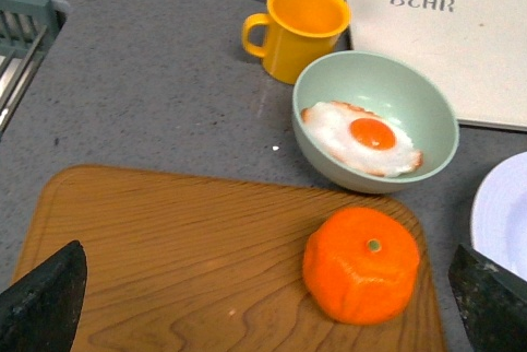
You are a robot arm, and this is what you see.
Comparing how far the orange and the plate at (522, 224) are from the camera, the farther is the plate.
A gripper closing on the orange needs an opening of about 2.7 inches.
